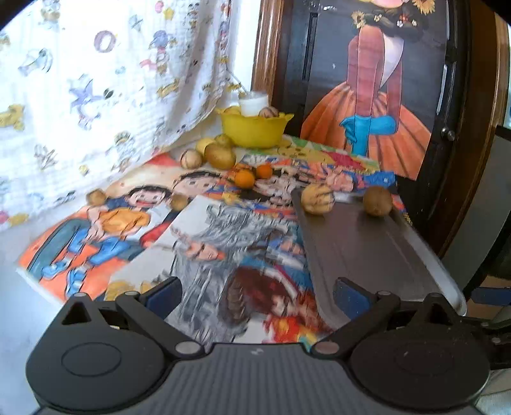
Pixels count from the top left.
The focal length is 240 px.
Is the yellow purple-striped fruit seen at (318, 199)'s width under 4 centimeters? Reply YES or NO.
NO
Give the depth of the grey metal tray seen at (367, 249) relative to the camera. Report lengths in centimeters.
The depth is 29.7 centimeters.
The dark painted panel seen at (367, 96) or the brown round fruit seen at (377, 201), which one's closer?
The brown round fruit is closer.
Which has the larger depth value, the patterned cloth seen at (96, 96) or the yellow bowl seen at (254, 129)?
That would be the yellow bowl.
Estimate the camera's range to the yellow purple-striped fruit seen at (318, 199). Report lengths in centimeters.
Maybe 33.8 centimeters.
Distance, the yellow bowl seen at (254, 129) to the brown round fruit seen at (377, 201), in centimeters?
About 35.1 centimeters apart.
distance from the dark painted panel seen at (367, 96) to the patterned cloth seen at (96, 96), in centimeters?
Best guess: 93.5 centimeters.
